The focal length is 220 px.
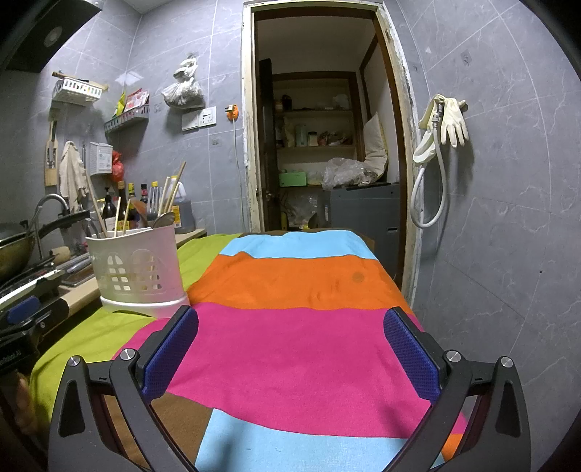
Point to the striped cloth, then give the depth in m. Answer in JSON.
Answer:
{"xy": [291, 345], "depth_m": 0.217}

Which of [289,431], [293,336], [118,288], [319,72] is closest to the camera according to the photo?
[289,431]

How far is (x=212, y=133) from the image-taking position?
0.847 meters

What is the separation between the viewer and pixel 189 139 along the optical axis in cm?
85.6

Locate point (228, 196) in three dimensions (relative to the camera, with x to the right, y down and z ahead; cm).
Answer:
(-25.5, -19.4, 91.8)

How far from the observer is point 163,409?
123mm

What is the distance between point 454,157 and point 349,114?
5.129 ft

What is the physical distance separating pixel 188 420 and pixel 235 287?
0.256 m

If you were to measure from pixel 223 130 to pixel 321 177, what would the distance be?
4.536ft

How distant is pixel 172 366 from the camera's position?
74 millimetres

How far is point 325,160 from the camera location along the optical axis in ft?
6.828

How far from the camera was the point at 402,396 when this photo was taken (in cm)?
13.2

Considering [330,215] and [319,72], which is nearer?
[330,215]

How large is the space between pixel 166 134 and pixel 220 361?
1.042m

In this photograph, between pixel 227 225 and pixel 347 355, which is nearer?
pixel 347 355

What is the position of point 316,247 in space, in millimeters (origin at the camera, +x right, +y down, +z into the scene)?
(65, 12, 514)

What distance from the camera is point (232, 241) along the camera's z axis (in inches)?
23.41

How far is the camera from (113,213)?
2.522ft
